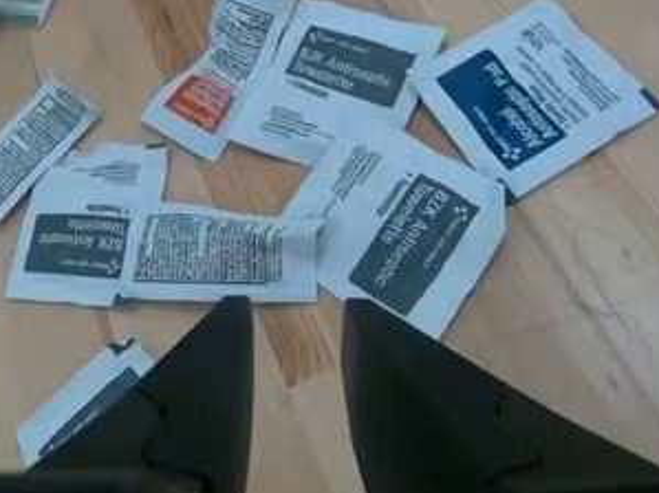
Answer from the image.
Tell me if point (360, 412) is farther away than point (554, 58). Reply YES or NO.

NO.

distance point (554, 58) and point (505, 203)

Just about 48 millimeters.

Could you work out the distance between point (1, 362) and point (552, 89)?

They're about 185 millimeters apart.

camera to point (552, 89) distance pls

Its depth is about 212 millimeters.

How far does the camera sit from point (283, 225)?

210 millimeters or so.

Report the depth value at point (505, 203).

Roughly 203 millimeters.

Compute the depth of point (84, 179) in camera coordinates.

Depth: 231 millimeters.

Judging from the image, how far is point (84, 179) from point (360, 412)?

Just about 165 millimeters.

